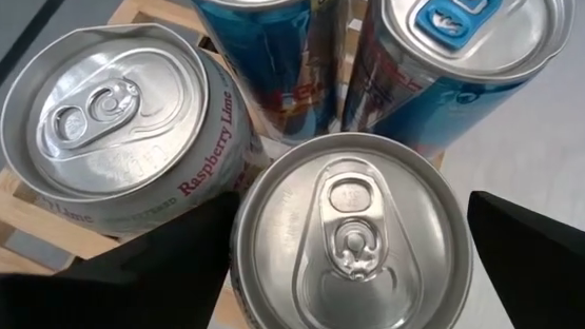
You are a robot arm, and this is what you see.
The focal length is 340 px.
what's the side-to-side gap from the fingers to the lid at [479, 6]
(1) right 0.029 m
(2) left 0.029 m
1
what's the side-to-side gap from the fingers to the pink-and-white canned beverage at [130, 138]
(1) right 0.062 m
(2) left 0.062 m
2
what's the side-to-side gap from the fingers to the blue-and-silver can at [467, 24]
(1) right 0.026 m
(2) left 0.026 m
1
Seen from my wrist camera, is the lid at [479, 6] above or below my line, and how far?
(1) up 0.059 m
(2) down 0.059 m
1
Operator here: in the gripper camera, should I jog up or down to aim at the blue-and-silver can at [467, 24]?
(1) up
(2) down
1
